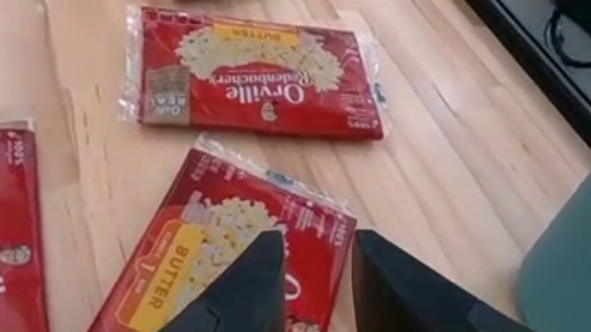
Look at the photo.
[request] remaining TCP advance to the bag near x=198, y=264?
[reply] about 14.0 cm
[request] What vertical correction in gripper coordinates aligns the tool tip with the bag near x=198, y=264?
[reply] 9.0 cm down
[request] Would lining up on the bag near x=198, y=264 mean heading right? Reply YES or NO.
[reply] NO
